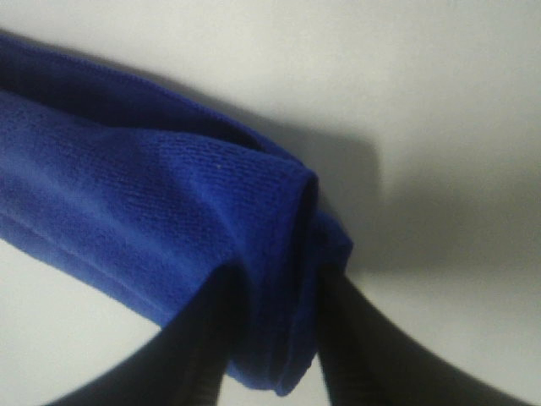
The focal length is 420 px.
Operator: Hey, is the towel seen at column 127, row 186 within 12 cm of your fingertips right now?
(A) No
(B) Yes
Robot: (B) Yes
